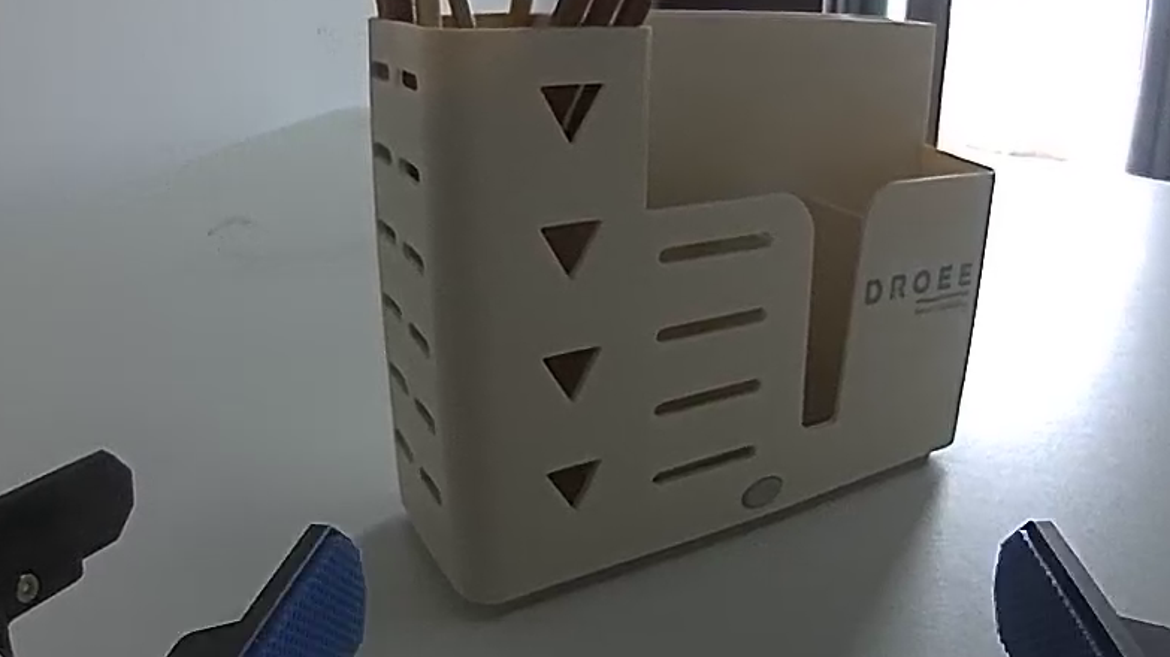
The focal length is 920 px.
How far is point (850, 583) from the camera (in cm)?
27.9
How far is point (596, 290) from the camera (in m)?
0.229
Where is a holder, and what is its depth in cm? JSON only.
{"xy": [677, 256], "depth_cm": 23.8}
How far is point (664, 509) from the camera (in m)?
0.266
